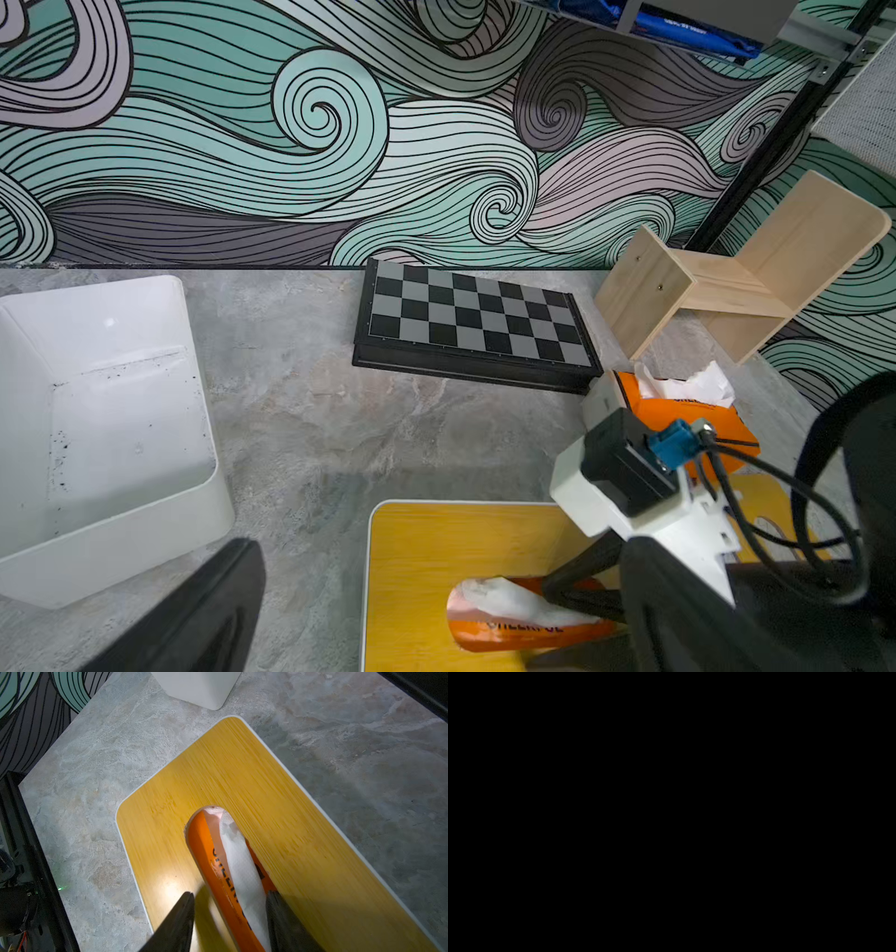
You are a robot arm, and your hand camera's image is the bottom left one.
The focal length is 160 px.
forward gap from the jaw tips along the gripper's pointing direction to the tissue at 240,865: 6 mm
the tissue at 240,865 sideways correction: right by 7 mm
TCP centering move for the orange pack at 205,865: left by 15 mm; up by 10 mm
lateral and vertical fingertip move to the box at 242,769: right by 10 mm; up by 62 mm
Image up/down needed from the gripper axis for the tissue at 240,865: up
